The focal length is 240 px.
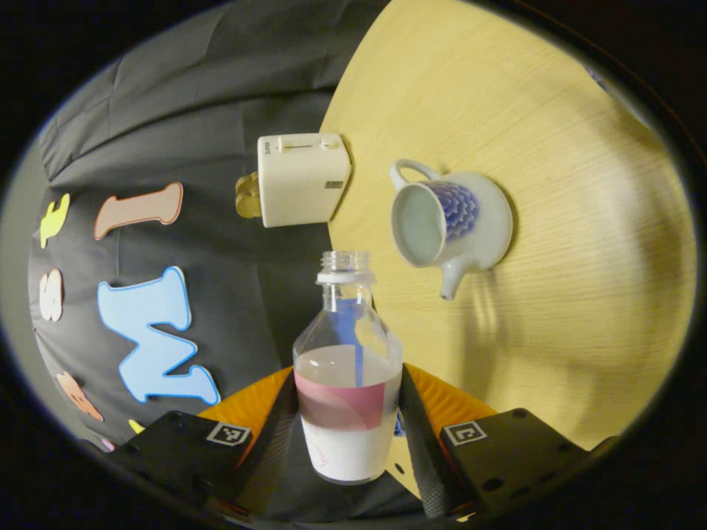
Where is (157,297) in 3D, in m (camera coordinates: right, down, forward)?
(-0.464, 0.087, 0.414)

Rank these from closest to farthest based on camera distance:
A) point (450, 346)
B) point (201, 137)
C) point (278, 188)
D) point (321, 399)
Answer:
1. point (321, 399)
2. point (450, 346)
3. point (278, 188)
4. point (201, 137)

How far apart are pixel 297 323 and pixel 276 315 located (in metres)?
0.053

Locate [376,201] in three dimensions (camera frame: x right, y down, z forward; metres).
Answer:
(0.038, -0.117, 0.367)

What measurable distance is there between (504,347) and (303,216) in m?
0.486

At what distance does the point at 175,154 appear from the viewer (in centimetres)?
48.5

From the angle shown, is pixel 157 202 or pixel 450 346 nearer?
pixel 450 346

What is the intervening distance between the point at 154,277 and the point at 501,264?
25.98 inches

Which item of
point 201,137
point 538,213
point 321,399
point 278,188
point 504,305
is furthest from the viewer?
point 201,137

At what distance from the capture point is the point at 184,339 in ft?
1.362

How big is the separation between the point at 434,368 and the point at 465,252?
0.215m

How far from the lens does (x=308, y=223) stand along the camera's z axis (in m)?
0.574

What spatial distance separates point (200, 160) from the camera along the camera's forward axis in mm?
520

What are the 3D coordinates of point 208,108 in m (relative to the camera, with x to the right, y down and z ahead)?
(-0.414, -0.527, 0.441)

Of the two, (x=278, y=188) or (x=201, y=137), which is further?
(x=201, y=137)

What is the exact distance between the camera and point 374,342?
11.1 centimetres

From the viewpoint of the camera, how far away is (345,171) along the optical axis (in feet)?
1.329

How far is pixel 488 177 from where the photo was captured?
16.7 centimetres

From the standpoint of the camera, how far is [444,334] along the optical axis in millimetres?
259

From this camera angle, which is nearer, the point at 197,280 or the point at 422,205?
the point at 422,205

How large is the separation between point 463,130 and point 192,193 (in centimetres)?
64.8

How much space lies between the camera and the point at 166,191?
48.1cm

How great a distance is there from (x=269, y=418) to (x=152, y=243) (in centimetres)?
61.5
